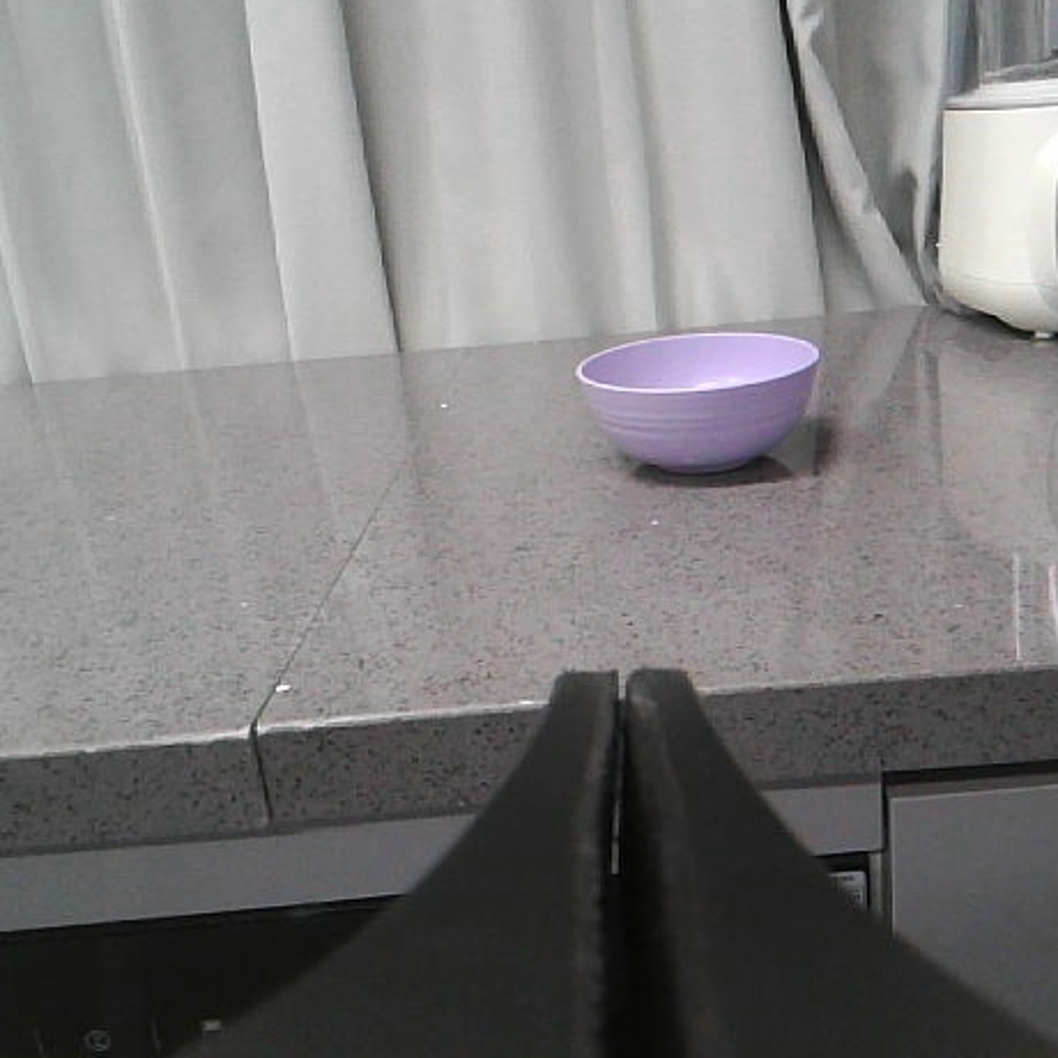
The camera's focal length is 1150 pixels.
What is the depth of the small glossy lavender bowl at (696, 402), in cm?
60.7
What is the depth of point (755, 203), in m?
1.001
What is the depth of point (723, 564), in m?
0.516
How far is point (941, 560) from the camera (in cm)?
50.1
